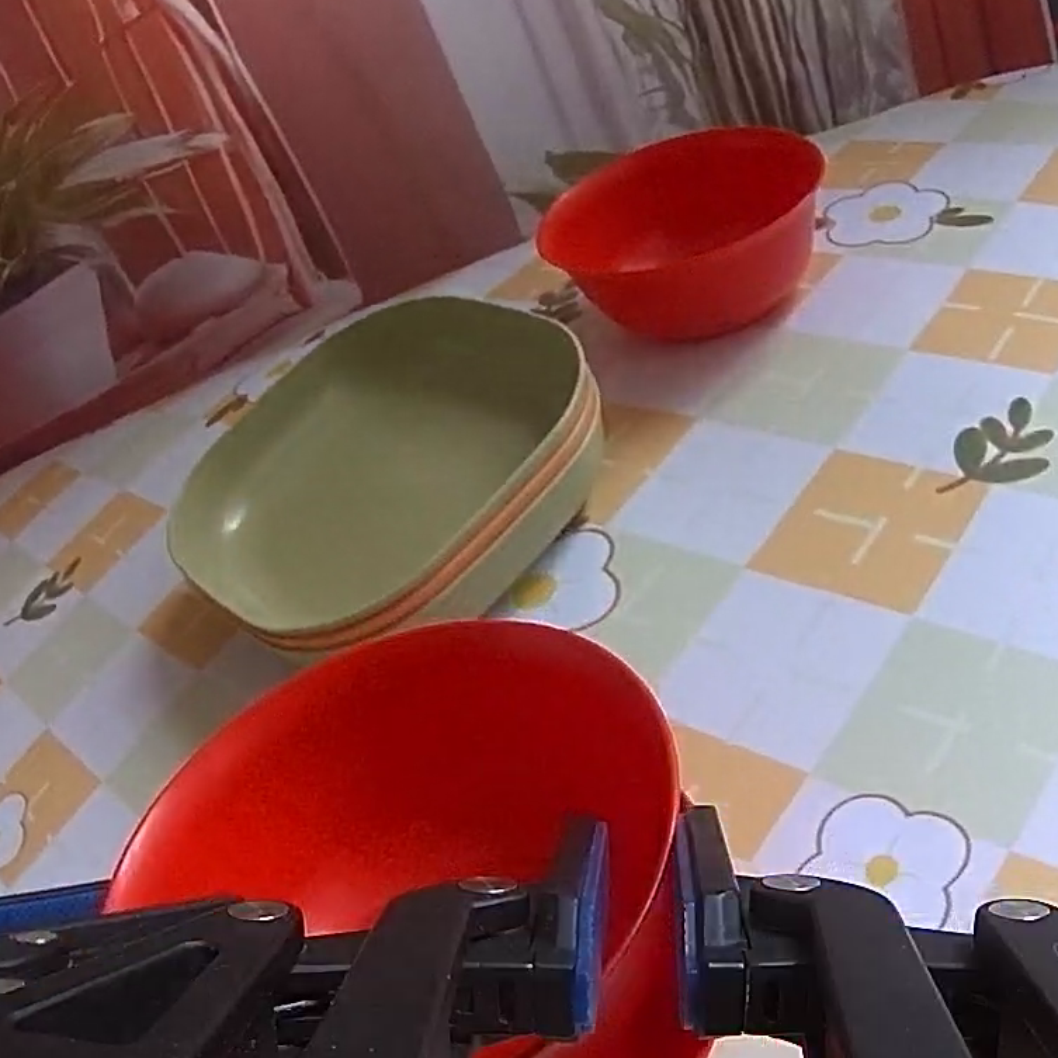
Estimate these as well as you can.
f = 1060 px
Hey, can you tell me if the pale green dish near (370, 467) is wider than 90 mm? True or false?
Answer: True
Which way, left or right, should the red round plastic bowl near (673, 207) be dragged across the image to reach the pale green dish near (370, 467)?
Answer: Left
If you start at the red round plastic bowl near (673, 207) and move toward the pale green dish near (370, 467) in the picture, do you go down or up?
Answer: Down
